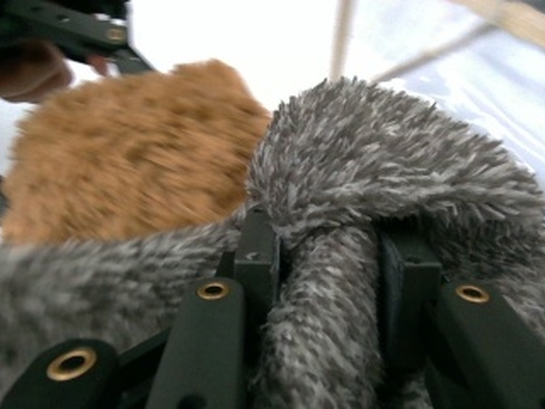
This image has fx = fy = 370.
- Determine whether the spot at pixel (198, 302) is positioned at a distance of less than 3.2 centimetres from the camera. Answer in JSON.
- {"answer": false}
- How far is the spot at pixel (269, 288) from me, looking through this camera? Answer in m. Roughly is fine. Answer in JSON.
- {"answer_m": 0.07}
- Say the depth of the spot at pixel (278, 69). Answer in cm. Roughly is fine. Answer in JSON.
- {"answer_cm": 35}
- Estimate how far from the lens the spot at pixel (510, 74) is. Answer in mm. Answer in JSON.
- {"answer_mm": 314}
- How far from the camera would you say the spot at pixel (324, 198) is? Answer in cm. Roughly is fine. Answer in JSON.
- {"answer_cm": 8}
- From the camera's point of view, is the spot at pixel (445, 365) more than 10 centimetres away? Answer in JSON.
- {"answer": false}
